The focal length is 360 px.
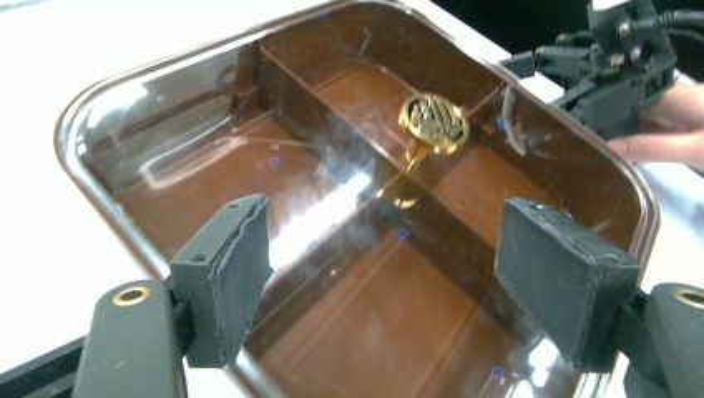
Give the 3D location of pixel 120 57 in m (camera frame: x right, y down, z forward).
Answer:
(-0.171, -0.105, 0.266)

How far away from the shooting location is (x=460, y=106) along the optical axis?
28.3 cm

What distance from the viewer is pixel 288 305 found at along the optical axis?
0.192 m

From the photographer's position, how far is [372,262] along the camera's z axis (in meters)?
0.216

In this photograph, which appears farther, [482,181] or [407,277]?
[482,181]

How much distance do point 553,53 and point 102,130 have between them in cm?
33.9

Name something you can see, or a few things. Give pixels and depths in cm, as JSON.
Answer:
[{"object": "brown tray", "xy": [208, 92], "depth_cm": 21.7}]

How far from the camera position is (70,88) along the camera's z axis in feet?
0.785

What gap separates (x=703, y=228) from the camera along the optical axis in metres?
0.319

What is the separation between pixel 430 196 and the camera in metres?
0.194

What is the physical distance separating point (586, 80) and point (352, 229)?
0.691ft

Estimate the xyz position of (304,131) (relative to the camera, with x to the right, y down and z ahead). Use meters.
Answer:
(-0.031, -0.045, 0.241)

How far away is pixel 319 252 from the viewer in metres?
0.210

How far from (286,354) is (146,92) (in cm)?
15.2

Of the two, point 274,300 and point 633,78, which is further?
point 633,78

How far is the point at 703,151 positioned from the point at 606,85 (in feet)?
0.267

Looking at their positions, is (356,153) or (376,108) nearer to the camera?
(356,153)

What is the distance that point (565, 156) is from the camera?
251 millimetres
